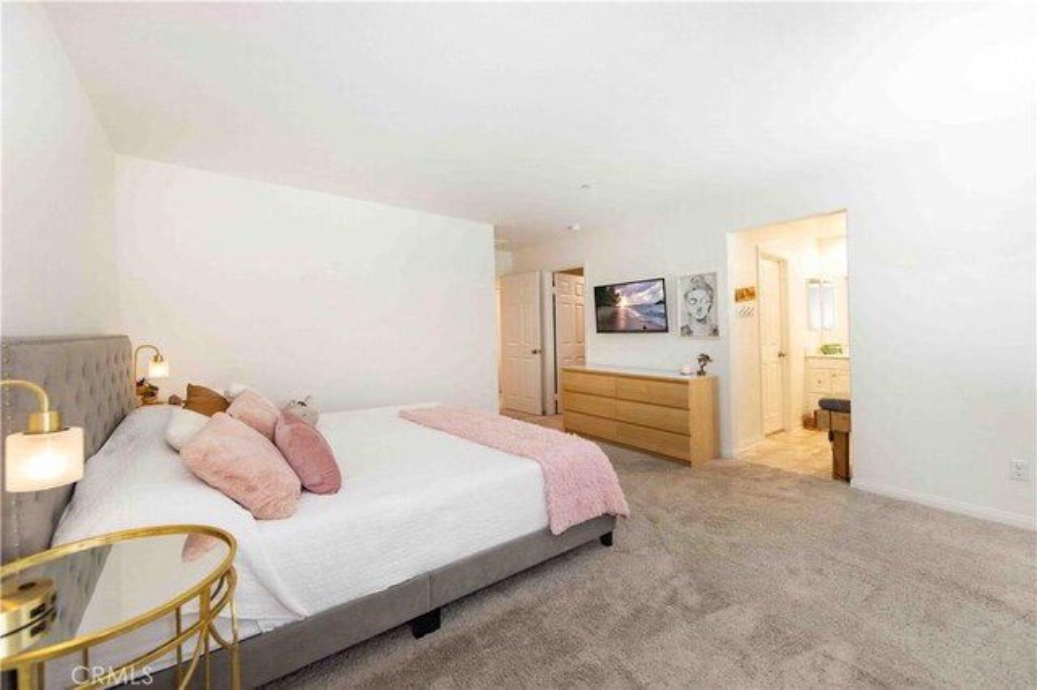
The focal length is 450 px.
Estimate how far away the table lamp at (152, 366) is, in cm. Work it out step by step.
Opposite edges: (150, 344), (150, 380)
True size ≈ 21.5 cm
Size in the image = 380 − 344 = 36 px
Distance = focal length × true size / size in the image = 450 × 21.5 / 36 = 268.8 cm
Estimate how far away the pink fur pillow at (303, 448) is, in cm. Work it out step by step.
Opposite edges: (281, 410), (334, 494)
True size ≈ 39.7 cm
Size in the image = √((334 − 281)² + (494 − 410)²) = 99 px
Distance = focal length × true size / size in the image = 450 × 39.7 / 99 = 180.5 cm
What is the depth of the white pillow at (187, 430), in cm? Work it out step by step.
Opposite edges: (192, 410), (176, 451)
True size ≈ 18.3 cm
Size in the image = √((192 − 176)² + (451 − 410)²) = 44 px
Distance = focal length × true size / size in the image = 450 × 18.3 / 44 = 187.2 cm
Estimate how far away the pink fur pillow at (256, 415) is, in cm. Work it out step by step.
Opposite edges: (229, 399), (275, 427)
True size ≈ 25.3 cm
Size in the image = √((275 − 229)² + (427 − 399)²) = 54 px
Distance = focal length × true size / size in the image = 450 × 25.3 / 54 = 210.8 cm
